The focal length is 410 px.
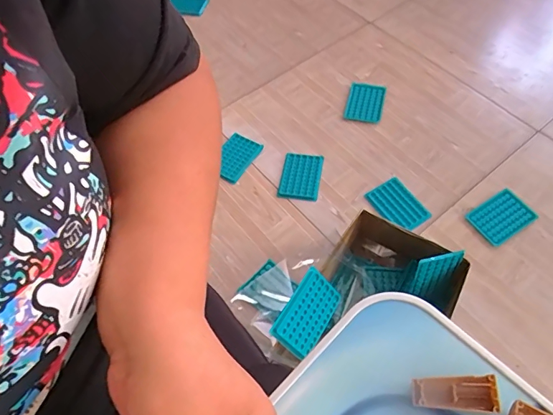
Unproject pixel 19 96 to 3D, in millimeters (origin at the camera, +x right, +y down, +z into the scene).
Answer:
(-94, -41, 163)

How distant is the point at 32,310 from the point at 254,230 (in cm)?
74.6

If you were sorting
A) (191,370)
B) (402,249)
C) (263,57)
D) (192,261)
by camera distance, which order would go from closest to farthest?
1. (191,370)
2. (192,261)
3. (402,249)
4. (263,57)

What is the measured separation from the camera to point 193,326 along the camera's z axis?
21.4 cm

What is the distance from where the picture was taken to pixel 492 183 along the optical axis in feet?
3.055

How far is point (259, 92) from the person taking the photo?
119.4cm

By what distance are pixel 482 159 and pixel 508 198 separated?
11.8 centimetres

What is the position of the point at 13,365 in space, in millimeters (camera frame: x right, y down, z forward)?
(-119, 72, 199)

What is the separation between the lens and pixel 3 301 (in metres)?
0.175

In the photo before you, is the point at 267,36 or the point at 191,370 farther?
the point at 267,36

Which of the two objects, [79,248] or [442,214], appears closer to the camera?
[79,248]

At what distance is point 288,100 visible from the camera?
1.137 meters

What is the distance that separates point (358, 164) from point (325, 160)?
0.081 meters

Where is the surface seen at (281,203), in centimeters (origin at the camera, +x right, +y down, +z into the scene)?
(1.4, -0.9, 95.3)

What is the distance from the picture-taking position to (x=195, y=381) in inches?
7.79

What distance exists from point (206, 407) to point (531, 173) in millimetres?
1004

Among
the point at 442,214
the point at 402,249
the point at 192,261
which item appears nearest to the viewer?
the point at 192,261

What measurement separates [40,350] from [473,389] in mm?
236

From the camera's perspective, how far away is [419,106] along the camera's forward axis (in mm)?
1069

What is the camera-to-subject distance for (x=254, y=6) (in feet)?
4.626

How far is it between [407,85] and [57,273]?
1099mm

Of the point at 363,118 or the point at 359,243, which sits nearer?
the point at 359,243

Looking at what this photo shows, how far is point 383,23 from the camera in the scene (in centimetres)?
136.5
